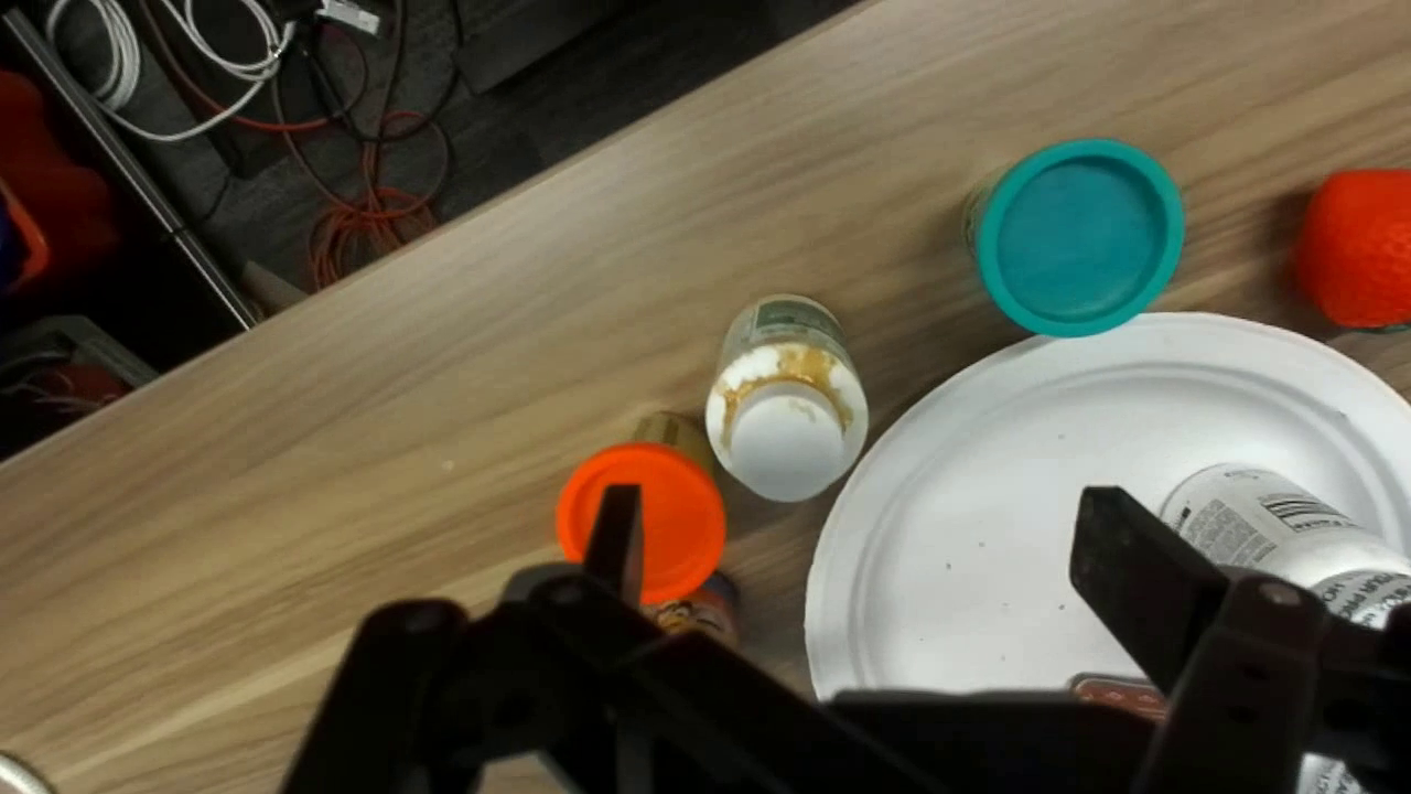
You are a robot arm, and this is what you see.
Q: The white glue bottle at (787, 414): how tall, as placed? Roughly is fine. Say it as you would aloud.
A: Ten centimetres
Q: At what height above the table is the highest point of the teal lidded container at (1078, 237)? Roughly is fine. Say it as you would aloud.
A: Six centimetres
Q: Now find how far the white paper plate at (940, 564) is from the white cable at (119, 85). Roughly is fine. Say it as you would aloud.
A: One hundred fifty-seven centimetres
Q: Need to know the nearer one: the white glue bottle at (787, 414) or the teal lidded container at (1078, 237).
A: The white glue bottle
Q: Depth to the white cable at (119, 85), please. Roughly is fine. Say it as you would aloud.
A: One hundred thirty-one centimetres
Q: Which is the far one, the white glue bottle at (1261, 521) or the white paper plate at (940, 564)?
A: The white paper plate
